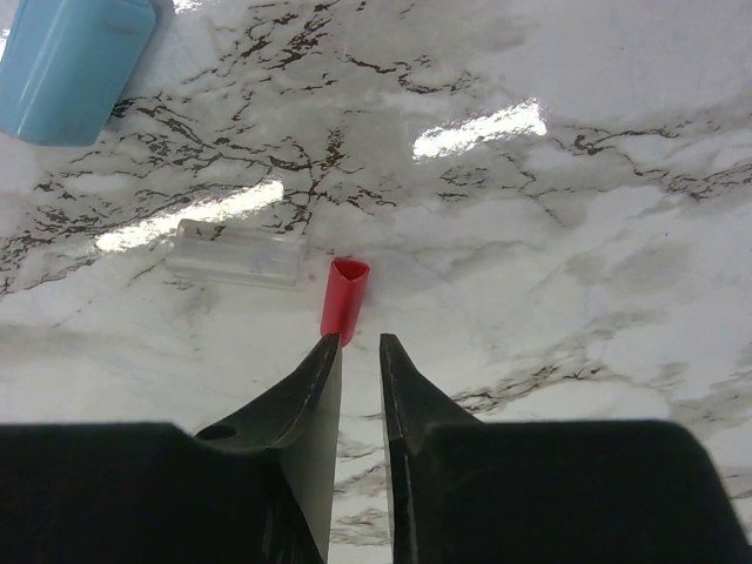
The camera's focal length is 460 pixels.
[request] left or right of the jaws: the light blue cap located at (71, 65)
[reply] left
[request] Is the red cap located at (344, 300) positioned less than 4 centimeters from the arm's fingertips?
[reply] yes
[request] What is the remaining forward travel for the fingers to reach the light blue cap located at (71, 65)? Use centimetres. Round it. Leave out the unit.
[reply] 2
